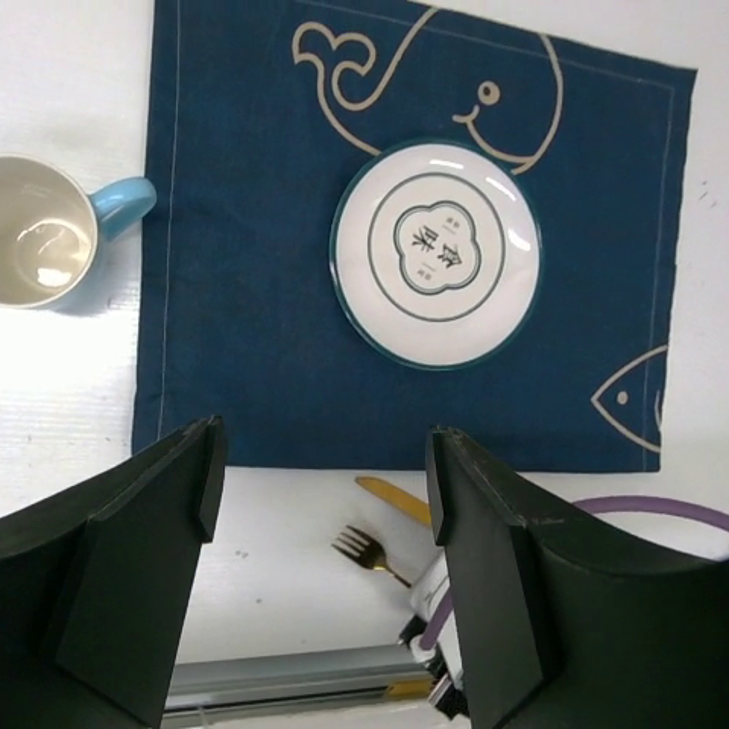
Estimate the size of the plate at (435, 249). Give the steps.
Actual span ≈ 17.7 cm
Opposite edges: (435, 143), (435, 368)
Apparent span = 368 − 143 = 225 px
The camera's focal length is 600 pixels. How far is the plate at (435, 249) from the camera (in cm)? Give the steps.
Depth = focal length × actual span / apparent span = 600 × 17.7 / 225 = 47.2 cm
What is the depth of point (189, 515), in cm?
12.9
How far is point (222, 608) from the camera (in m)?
0.455
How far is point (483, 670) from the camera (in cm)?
9.7
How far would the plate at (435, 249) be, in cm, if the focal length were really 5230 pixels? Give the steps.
Depth = focal length × actual span / apparent span = 5230 × 17.7 / 225 = 411.4 cm
